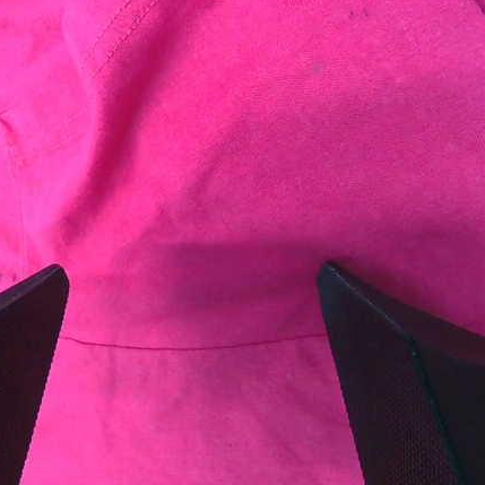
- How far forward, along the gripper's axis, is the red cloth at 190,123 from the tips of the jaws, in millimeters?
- Depth-wise, along the approach, the red cloth at 190,123 lies in front of the fingers by 49 millimetres.
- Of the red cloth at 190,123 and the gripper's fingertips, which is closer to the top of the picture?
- The red cloth at 190,123 is closer to the top edge than the gripper's fingertips.
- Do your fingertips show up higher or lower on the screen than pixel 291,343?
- In the image, the fingertips appear higher than pixel 291,343.
